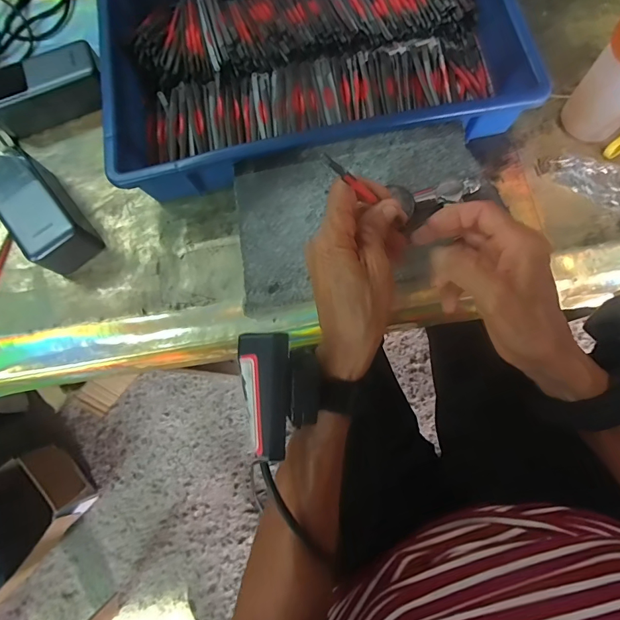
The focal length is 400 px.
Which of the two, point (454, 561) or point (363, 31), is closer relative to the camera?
point (454, 561)

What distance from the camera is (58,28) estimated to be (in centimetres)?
49.7

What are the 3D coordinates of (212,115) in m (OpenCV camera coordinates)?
(-0.104, -0.213, 0.422)

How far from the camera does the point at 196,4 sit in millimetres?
440

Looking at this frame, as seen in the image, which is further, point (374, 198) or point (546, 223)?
point (546, 223)

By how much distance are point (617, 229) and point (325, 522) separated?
0.40 metres

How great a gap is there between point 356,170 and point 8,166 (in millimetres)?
344

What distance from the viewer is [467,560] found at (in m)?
0.29

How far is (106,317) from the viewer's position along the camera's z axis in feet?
1.38

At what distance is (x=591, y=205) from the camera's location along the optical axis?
39.4 centimetres

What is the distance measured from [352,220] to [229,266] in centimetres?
20.8

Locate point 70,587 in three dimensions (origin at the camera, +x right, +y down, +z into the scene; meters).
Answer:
(-0.468, 0.540, 0.870)

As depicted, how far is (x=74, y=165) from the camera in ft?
1.51

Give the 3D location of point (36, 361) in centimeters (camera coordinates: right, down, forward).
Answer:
(-27.5, 4.9, 42.8)

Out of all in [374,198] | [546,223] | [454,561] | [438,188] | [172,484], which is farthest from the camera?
[172,484]

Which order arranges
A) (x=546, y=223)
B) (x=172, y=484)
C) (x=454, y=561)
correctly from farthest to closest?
(x=172, y=484), (x=546, y=223), (x=454, y=561)

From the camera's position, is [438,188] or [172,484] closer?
[438,188]

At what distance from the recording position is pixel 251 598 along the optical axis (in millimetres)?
255

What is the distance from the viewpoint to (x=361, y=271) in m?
0.24

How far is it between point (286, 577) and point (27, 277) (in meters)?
0.39

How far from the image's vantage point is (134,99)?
424mm

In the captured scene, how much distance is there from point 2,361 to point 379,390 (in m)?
0.39

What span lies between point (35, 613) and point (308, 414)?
967mm
